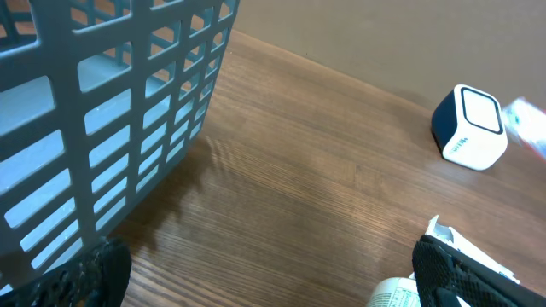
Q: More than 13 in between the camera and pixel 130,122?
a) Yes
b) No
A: b)
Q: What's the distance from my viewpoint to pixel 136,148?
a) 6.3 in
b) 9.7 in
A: a)
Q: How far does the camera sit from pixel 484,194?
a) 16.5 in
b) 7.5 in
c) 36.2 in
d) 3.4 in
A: a)
